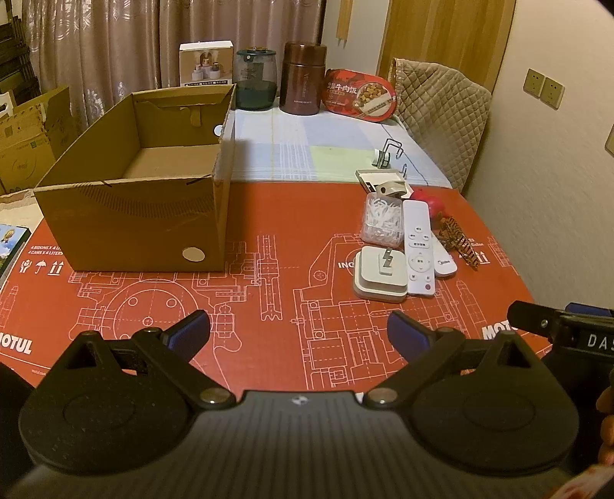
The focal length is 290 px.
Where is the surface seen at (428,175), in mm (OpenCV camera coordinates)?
(272, -144, 549)

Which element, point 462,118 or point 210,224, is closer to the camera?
point 210,224

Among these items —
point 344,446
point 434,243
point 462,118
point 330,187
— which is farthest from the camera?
point 462,118

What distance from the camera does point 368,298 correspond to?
31.6 centimetres

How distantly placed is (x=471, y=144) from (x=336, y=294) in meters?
0.917

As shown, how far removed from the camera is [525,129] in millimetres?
699

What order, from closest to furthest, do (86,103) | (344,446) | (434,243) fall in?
1. (344,446)
2. (434,243)
3. (86,103)

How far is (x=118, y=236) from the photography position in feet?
0.861

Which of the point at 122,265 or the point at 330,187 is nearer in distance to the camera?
the point at 122,265

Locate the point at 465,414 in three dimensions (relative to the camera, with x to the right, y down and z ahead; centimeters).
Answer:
(3.6, 3.8, 4.7)

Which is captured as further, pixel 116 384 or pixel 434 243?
pixel 434 243

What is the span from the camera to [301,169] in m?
0.503

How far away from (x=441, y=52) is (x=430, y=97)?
0.179m

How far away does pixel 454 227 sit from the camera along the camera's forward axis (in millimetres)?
395

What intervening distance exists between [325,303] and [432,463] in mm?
274

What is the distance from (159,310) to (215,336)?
0.231 feet

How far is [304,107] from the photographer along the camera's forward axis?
2.269ft

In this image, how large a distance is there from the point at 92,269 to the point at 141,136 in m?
0.335

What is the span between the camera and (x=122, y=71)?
1207 millimetres

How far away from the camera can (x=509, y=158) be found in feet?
2.630

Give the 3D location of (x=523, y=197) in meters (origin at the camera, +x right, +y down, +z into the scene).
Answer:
(0.779, -0.160, 0.765)

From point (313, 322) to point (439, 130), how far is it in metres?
0.856

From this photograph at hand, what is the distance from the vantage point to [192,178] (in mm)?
232
